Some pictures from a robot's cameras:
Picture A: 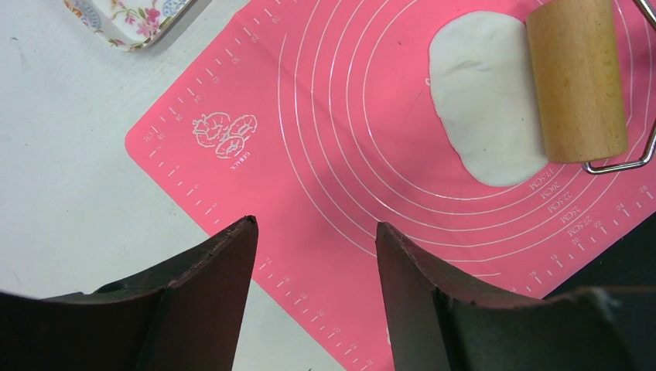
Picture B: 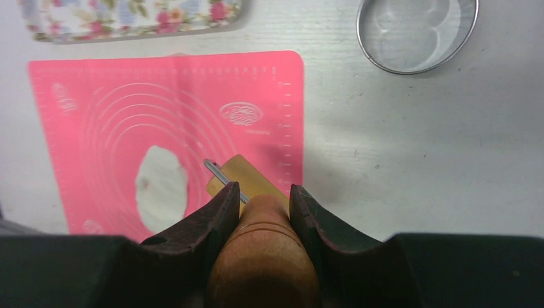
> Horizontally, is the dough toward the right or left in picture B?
left
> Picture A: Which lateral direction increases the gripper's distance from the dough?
left
